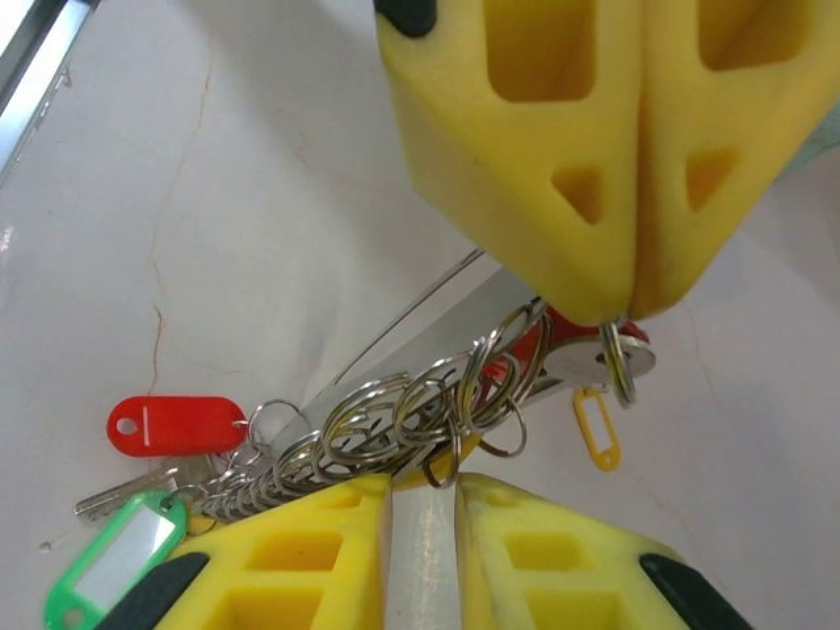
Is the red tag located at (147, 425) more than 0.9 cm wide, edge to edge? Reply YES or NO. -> YES.
